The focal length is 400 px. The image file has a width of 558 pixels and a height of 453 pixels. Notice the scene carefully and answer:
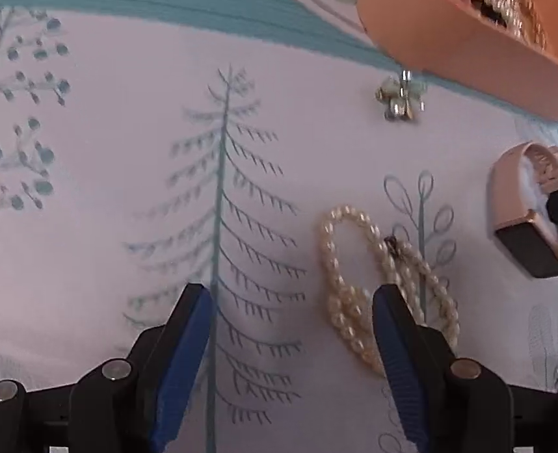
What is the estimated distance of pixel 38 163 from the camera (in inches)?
4.81

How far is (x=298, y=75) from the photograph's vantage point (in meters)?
0.158

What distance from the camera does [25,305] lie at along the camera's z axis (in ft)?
0.371

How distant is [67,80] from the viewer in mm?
130

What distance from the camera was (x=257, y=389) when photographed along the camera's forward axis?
0.426 ft

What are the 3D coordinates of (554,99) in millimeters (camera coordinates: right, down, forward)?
(158, -69, 182)

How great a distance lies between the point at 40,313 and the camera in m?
0.114

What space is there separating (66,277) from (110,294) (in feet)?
0.053

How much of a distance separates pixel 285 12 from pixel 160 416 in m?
0.165

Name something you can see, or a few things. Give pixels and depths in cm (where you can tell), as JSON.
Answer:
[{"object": "pearl necklace", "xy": [369, 289]}, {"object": "pink tray", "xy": [467, 62], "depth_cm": 16.5}, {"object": "worktop", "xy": [44, 179], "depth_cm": 12.2}, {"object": "flower brooch", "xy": [402, 97], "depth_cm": 16.5}]

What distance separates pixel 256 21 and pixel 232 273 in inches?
4.24

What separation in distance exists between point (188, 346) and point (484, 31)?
16.4cm

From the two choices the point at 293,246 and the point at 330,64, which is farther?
the point at 330,64

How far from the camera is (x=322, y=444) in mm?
132

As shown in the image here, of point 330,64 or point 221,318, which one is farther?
point 330,64

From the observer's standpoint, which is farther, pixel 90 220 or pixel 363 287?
pixel 363 287

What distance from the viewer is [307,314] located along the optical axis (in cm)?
14.0

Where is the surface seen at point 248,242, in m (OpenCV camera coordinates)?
(-0.011, 0.006, 0.139)
